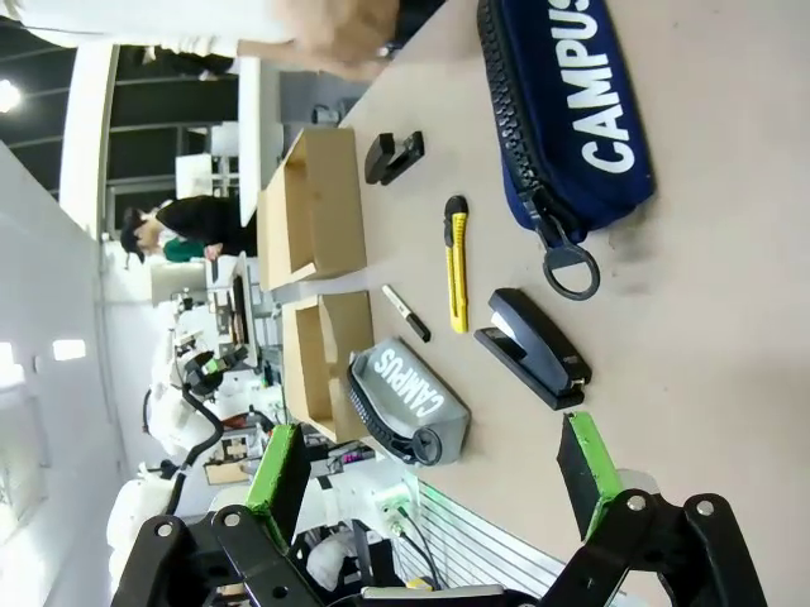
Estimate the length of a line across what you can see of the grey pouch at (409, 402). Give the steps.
True span: about 10.2 cm
Edges: (374, 436), (435, 378)
Span in the image = sqrt((435 - 374)^2 + (436 - 378)^2) = 84 px
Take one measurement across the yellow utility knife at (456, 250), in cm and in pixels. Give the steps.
True span: about 14.7 cm
Edges: (456, 196), (456, 331)
Span in the image = 331 - 196 = 135 px
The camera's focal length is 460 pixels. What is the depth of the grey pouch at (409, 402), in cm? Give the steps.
Depth = focal length * true span / span in the image = 460 * 10.2 / 84 = 55.9 cm
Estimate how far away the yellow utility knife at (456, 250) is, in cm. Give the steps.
Depth = focal length * true span / span in the image = 460 * 14.7 / 135 = 50.1 cm
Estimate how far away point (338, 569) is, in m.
2.585
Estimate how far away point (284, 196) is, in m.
0.874
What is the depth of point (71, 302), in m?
3.937
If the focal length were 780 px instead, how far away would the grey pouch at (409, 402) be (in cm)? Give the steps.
Depth = focal length * true span / span in the image = 780 * 10.2 / 84 = 94.7 cm
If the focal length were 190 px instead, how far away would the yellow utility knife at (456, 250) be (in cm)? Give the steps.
Depth = focal length * true span / span in the image = 190 * 14.7 / 135 = 20.7 cm
